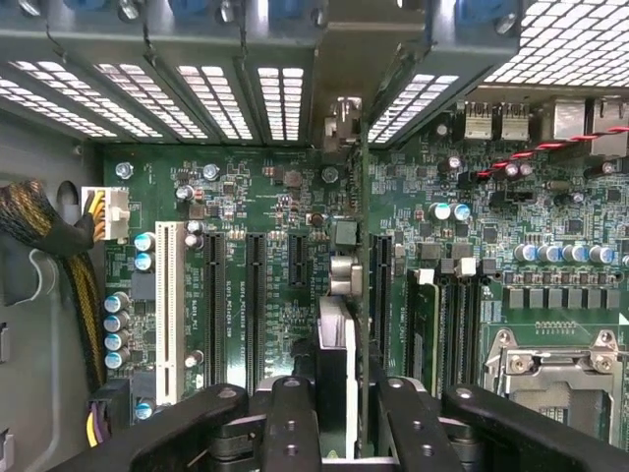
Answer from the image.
In camera coordinates, the point at [537, 54] has a depth of 0.13 metres.
Looking at the metal processor socket at [555, 369] and the point at [57, 181], what sits nearer the lens is the point at [57, 181].
In camera coordinates, the point at [588, 322] has a depth of 0.20 metres.
From the look of it, the point at [571, 348] is 0.20 metres from the camera.
In camera coordinates, the point at [266, 324] has a depth of 0.19 metres.
The point at [165, 225] has a depth from the camera of 0.18 metres.
The distance between the lens and the point at [456, 274] is 0.18 metres.
The Euclidean distance from the point at [588, 322] to the metal processor socket at [555, 369] measures 0.03 metres.
